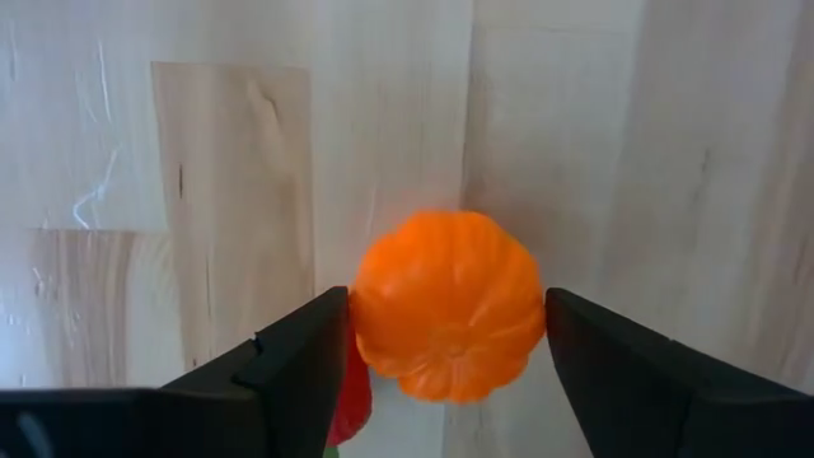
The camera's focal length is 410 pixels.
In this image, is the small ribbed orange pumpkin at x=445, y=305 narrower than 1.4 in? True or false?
false
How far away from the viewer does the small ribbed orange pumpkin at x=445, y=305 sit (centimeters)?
roughly 9.8 cm
